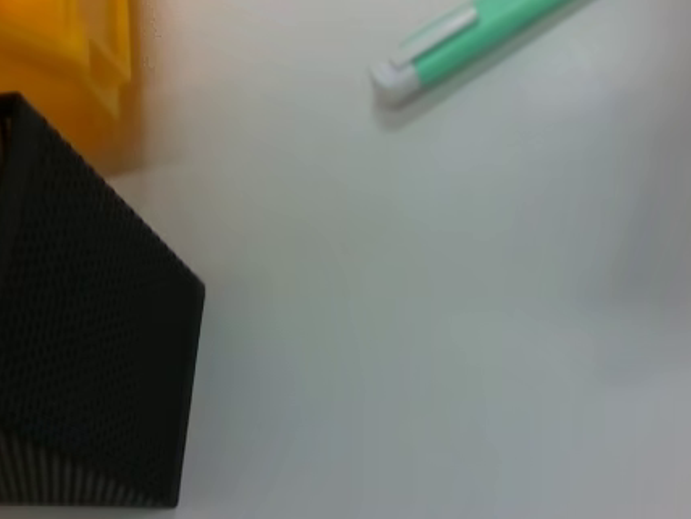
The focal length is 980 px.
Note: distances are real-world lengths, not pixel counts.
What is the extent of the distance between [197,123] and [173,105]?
14 millimetres

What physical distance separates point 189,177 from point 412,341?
0.328 ft

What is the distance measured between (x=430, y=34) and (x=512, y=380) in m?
0.11

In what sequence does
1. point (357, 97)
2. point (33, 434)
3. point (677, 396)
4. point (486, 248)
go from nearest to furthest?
point (33, 434) < point (677, 396) < point (486, 248) < point (357, 97)

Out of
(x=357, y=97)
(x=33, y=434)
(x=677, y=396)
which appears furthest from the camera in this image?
(x=357, y=97)

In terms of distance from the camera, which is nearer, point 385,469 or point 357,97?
point 385,469

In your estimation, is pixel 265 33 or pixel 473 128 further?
pixel 265 33

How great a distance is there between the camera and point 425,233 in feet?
0.98

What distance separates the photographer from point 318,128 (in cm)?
32.5

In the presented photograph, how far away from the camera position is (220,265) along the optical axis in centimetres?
31.1

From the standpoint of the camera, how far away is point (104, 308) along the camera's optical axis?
0.24 metres

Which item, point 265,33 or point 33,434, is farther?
point 265,33

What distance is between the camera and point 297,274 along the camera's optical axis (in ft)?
0.99

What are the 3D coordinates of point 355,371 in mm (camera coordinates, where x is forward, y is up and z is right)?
(284, -32, 3)

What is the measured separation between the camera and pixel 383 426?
10.81 inches

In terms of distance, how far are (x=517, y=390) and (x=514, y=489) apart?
0.03m

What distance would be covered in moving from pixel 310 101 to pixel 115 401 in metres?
0.13

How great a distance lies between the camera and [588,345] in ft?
0.89

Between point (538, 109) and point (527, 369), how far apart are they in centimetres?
8.4

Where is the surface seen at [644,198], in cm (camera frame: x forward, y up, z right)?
(28.4, 1.7, 8.4)

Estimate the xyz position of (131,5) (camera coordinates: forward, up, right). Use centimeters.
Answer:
(37.1, 9.6, -8.1)

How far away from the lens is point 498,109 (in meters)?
0.31

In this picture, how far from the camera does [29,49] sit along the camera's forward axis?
27.1cm
